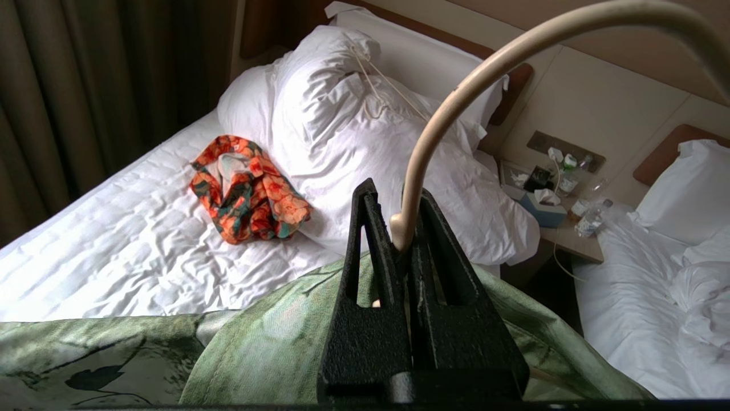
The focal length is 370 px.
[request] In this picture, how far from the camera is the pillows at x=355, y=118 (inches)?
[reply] Approx. 41.1 in.
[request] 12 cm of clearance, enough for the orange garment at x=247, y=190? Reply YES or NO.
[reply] NO.
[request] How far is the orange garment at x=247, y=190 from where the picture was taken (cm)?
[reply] Approx. 99.1 cm.
